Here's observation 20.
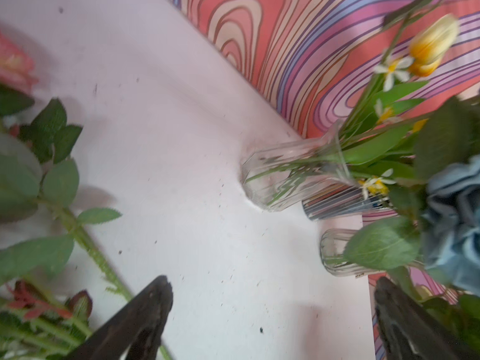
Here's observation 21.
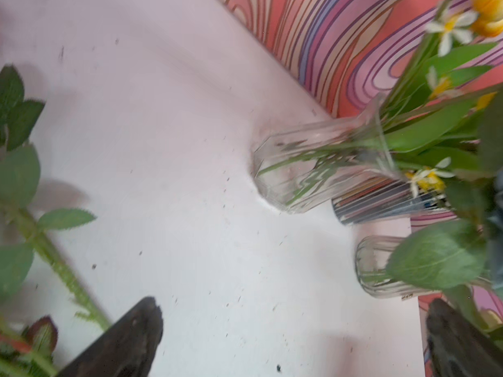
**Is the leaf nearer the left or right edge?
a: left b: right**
b

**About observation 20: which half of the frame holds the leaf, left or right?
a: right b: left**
a

